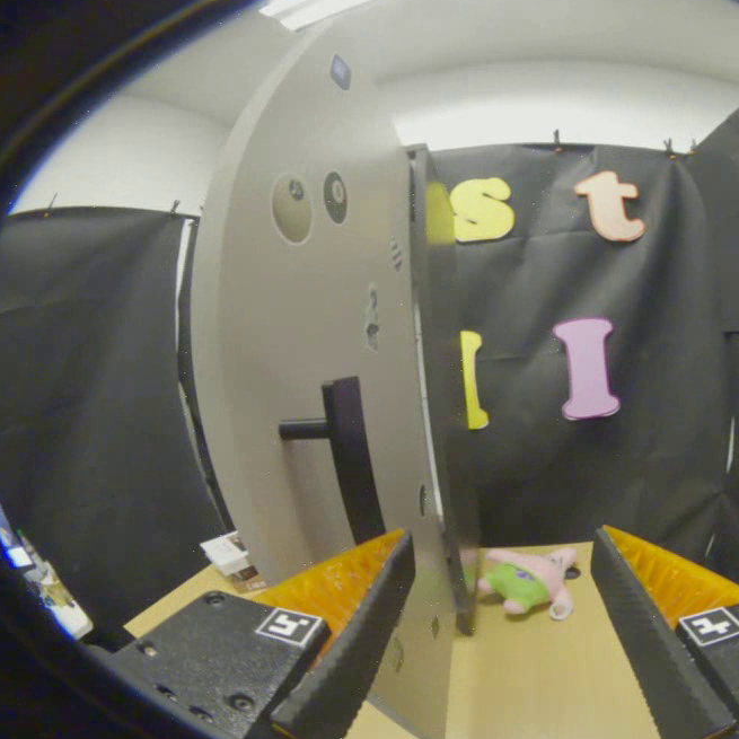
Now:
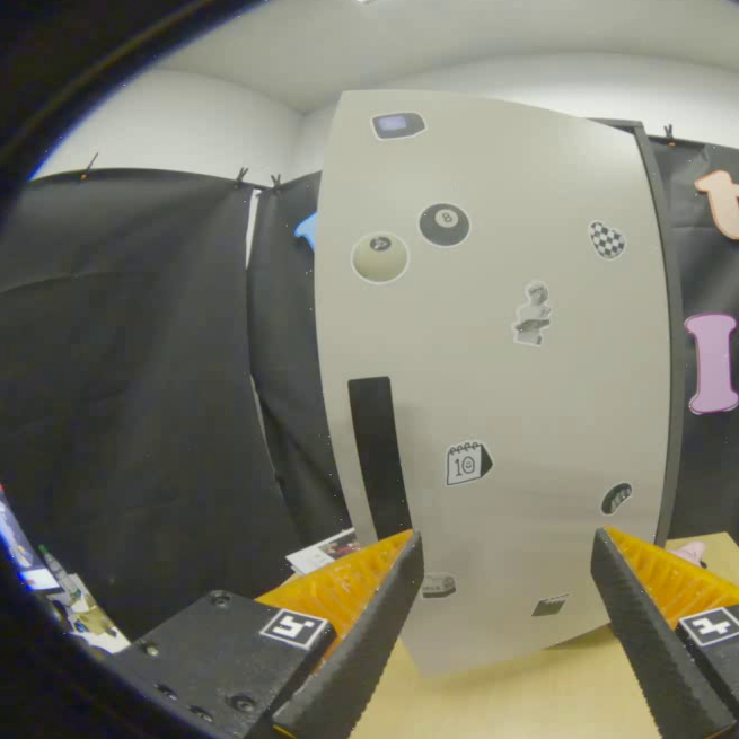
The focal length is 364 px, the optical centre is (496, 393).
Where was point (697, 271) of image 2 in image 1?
[573, 276]
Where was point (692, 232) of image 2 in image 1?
[568, 238]
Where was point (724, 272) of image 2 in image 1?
[603, 275]
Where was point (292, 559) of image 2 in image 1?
[207, 550]
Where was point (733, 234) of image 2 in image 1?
[614, 235]
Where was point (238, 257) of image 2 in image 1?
[170, 284]
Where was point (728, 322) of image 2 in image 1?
[603, 325]
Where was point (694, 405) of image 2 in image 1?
[567, 412]
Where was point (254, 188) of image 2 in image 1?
[186, 218]
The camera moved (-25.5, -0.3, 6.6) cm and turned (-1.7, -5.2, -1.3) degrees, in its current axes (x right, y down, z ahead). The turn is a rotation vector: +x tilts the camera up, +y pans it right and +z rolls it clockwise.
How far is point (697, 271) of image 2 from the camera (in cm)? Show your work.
In image 1: (573, 276)
Lens distortion: too large to triangulate
Depth by eye ~ 82.5 cm
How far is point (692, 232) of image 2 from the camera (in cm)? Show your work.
In image 1: (568, 238)
Lens distortion: too large to triangulate
Depth by eye ~ 80.7 cm
